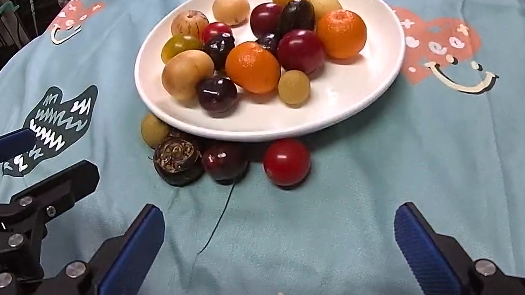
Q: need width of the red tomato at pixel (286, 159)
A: 0.031 m
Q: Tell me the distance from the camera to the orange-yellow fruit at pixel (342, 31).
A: 0.241 m
